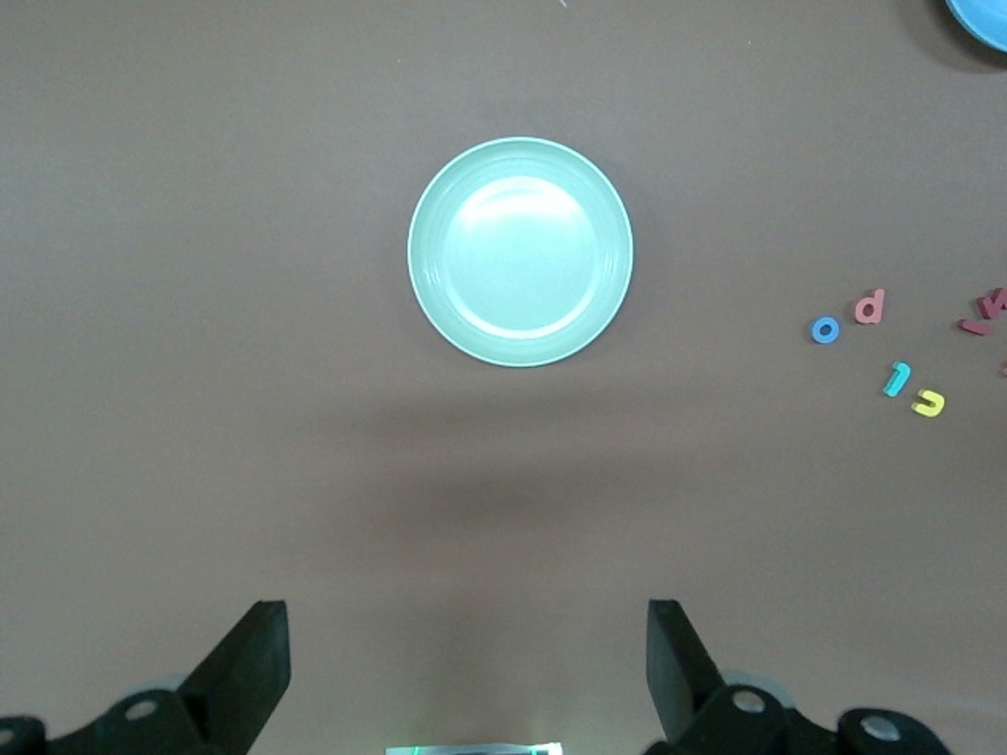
**Is the round pale mint-green plate located at (520, 232)'s width bigger than 33 centimetres? True or false?**
False

**How far away does the round pale mint-green plate located at (520, 232) sit from the point where this was shot (cm)?**
Around 55.0 centimetres

